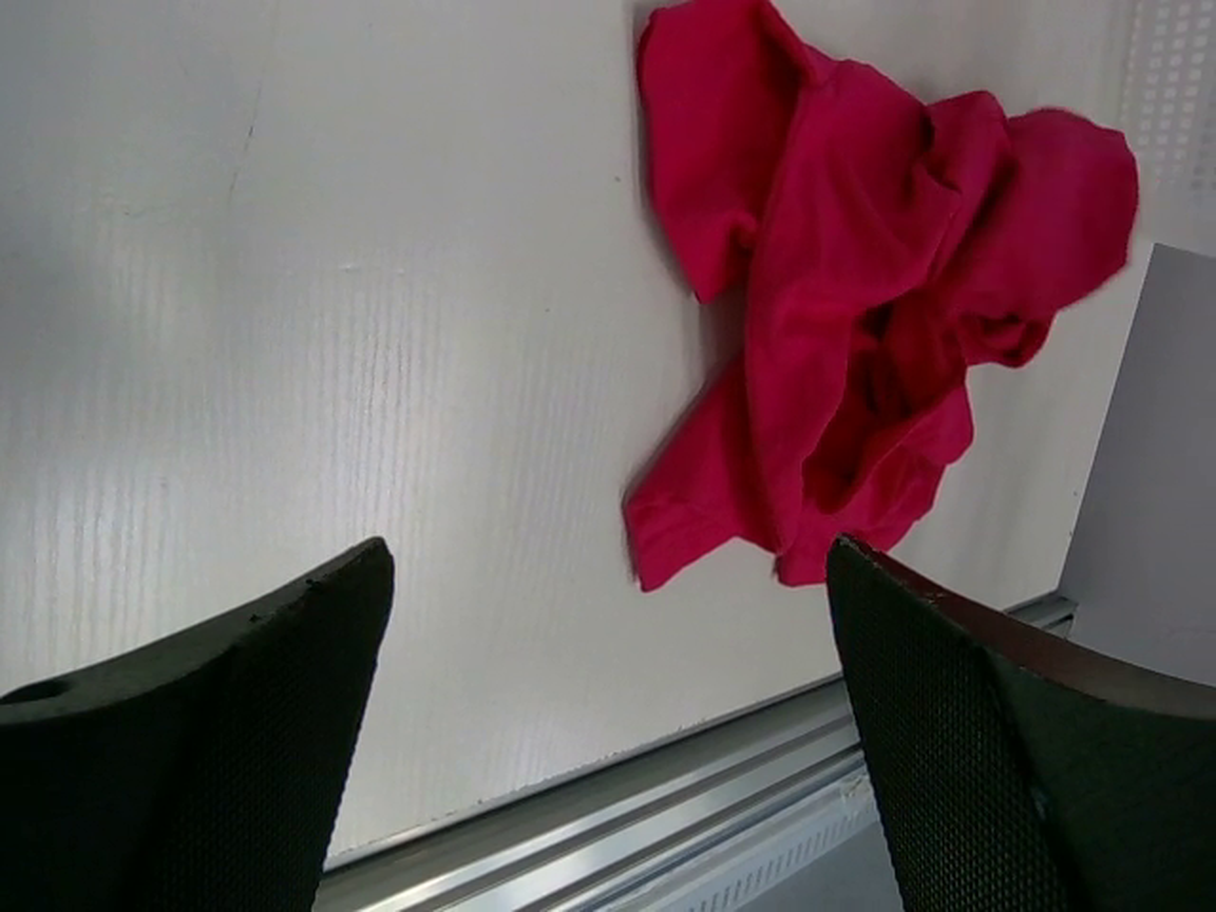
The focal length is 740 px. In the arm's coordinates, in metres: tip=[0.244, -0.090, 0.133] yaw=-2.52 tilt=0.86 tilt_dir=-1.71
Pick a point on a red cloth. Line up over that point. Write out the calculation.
Red cloth: pixel (905, 238)
Going straight down, the gripper lands at: (367, 429)
Error right in the picture ≈ 0.222 m
Error up in the picture ≈ 0.059 m
Picture right, in the arm's axes = (cos(yaw), sin(yaw)) = (cos(-2.52), sin(-2.52)) = (-0.813, -0.582)
Picture up, in the arm's axes = (-sin(yaw), cos(yaw)) = (0.582, -0.813)
Move = error right × picture right + error up × picture up = 0.222 × (-0.813, -0.582) + 0.059 × (0.582, -0.813) = (-0.146, -0.177) m
Target = tip + move = (0.244, -0.090) + (-0.146, -0.177) = (0.098, -0.267) m
Distance to move = √((-0.146)² + (-0.177)²) = 0.229 m
Already lined up (within 0.02 m)? 0.229 ≥ 0.02, so no
